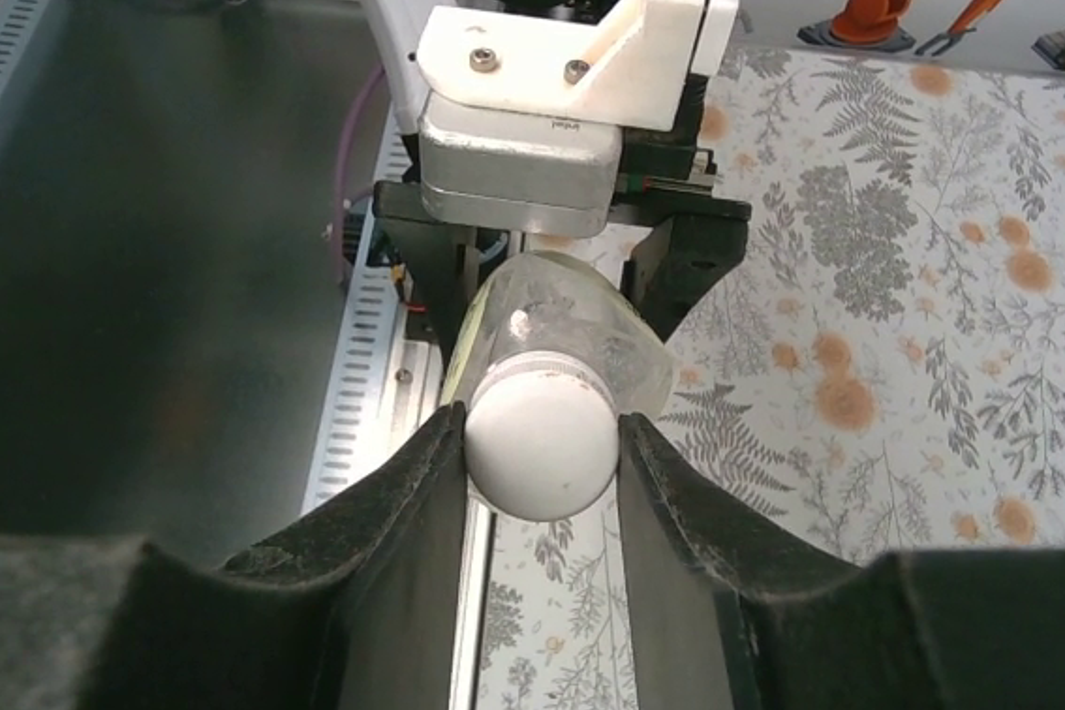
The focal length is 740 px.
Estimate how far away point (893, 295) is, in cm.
60.8
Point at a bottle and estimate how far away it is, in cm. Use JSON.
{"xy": [555, 357], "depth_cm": 14.8}
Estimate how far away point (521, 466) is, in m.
0.141
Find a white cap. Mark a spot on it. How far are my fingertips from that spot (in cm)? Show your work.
Where the fingertips would meet: at (543, 426), depth ~ 14.9 cm
White cap: at (541, 427), depth ~ 14.0 cm
Ahead = object depth - fingertip depth = 14.0 - 14.9 = -0.9 cm
Right of the fingertips ~ 0.0 cm
Down from the fingertips ~ -0.1 cm
Distance = sqrt(ahead**2 + right**2 + down**2) = sqrt((-0.9)**2 + 0.0**2 + (-0.1)**2) = 0.9 cm
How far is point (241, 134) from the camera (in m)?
0.640
